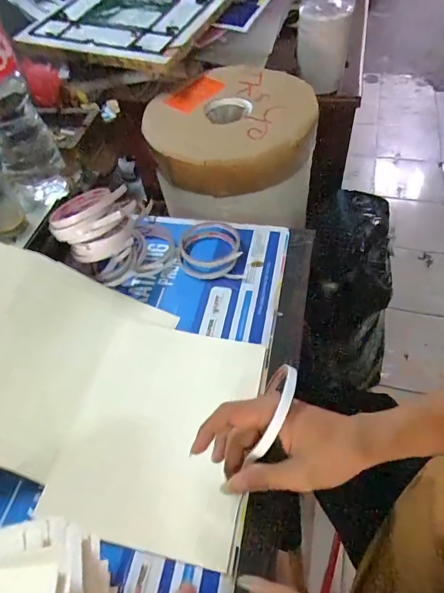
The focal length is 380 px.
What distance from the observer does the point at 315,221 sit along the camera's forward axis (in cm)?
82.3

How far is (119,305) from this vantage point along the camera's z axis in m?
0.466

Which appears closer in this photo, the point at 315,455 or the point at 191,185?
the point at 315,455

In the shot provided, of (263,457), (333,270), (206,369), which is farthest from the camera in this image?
(333,270)

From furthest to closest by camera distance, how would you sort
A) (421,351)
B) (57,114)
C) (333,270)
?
(421,351)
(333,270)
(57,114)

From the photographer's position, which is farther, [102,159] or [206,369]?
[102,159]

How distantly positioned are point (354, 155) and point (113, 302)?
1.768m

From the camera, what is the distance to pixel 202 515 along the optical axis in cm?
34.5

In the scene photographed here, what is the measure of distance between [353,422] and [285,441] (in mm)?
65

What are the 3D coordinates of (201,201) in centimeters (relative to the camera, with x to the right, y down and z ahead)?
(-3.6, -16.0, 64.6)

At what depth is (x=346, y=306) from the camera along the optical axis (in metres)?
0.853

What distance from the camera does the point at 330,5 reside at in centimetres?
76.4

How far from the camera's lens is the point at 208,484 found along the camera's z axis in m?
0.362

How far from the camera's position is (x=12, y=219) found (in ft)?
1.996

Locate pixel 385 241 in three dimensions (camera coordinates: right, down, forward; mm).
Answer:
(384, -129, 895)

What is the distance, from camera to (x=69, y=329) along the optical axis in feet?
1.492

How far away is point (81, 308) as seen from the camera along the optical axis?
1.509 feet

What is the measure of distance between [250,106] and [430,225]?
139.7 centimetres

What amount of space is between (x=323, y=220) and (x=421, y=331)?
683mm

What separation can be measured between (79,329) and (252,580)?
311 millimetres

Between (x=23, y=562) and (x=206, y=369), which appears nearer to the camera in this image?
(x=23, y=562)

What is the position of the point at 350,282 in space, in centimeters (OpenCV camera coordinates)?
(27.7, -3.0, 82.2)
